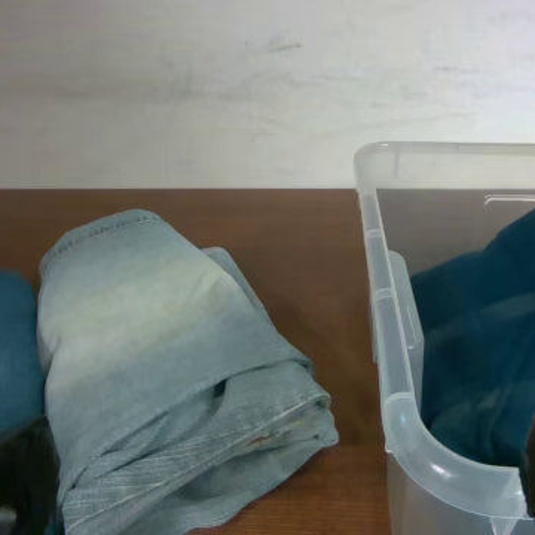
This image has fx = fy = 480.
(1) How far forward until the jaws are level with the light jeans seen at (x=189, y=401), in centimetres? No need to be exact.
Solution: About 13 centimetres.
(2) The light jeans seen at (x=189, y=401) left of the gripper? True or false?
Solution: True.
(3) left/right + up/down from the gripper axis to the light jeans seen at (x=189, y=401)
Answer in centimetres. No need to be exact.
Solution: Left: 6 centimetres, down: 11 centimetres.
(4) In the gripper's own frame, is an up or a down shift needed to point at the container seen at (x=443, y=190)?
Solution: Down.
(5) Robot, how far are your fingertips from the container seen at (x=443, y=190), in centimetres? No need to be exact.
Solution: About 30 centimetres.
